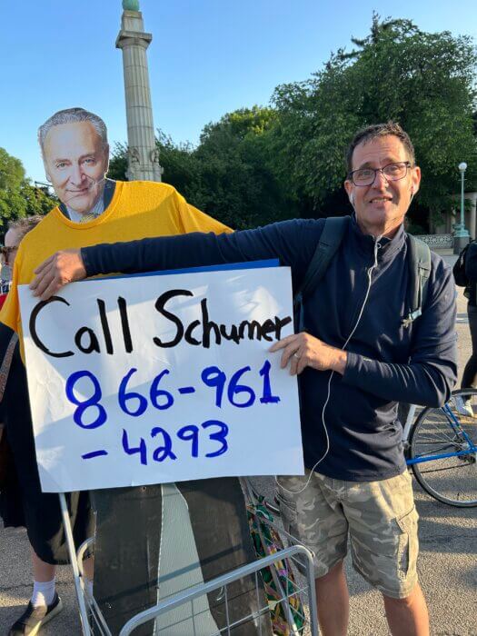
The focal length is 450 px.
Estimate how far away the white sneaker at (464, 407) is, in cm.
314.5
